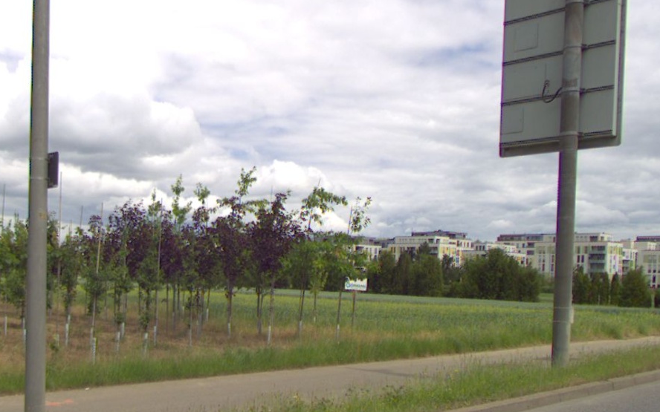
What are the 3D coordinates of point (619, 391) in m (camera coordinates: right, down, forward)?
(4.11, 2.64, 11.66)

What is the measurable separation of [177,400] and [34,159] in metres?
6.61

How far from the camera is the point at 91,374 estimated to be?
43.0ft

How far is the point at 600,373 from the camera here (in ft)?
40.4

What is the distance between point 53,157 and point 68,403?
5.91m

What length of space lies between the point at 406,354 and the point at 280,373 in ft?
22.3

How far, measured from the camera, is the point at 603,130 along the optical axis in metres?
15.1

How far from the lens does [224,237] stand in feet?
84.3

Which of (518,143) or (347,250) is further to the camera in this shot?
(347,250)

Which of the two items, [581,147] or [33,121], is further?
[581,147]

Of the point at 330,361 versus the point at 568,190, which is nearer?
the point at 568,190

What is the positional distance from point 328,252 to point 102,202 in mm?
11098

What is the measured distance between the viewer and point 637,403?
10703 millimetres

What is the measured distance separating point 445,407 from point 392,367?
9.78 metres

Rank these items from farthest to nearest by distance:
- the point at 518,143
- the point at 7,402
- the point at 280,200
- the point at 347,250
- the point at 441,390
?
the point at 347,250
the point at 280,200
the point at 518,143
the point at 7,402
the point at 441,390

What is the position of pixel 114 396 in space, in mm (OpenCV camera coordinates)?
(-3561, 3054, 11701)

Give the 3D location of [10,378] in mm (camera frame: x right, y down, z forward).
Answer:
(-5541, 2887, 11963)

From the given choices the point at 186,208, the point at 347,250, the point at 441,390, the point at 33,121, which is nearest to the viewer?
the point at 33,121

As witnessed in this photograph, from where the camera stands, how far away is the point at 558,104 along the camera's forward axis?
51.3ft

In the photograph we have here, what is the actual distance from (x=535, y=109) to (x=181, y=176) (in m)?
18.9

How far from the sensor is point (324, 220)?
88.1 ft

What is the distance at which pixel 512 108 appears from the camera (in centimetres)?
1616

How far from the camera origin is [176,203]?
3166 centimetres
